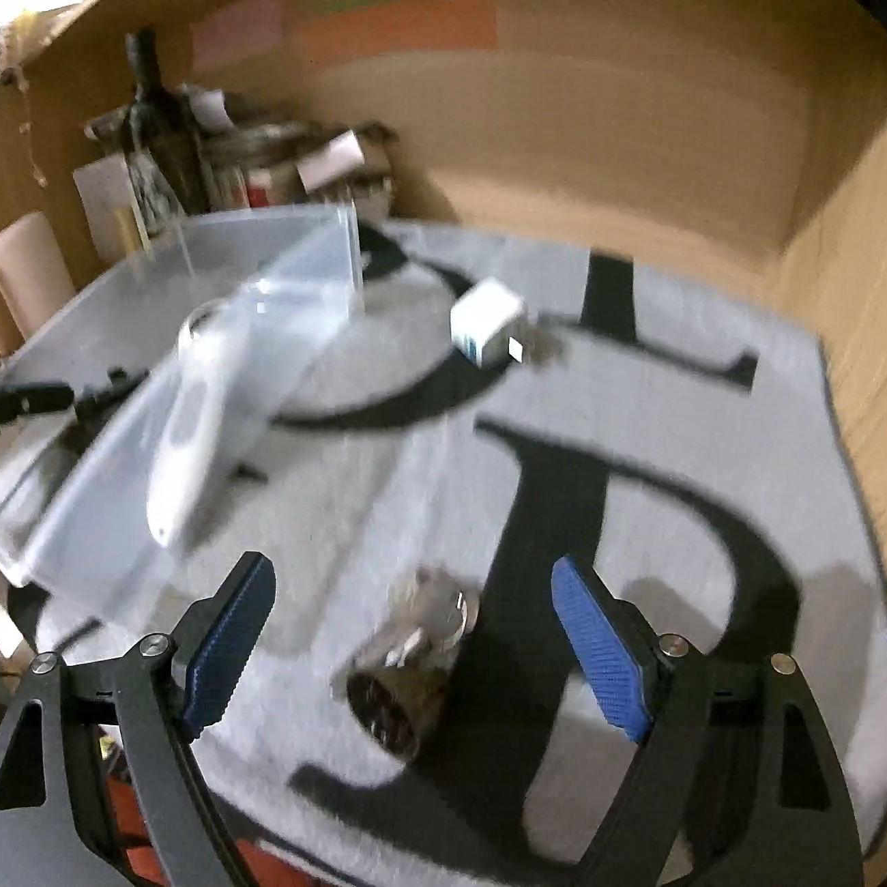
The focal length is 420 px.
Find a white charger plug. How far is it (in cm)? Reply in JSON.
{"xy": [487, 323], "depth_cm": 22.2}
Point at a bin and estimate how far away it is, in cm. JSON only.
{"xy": [280, 273], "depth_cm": 18.6}
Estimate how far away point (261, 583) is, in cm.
9.8
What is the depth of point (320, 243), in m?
0.211
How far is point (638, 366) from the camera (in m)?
0.236
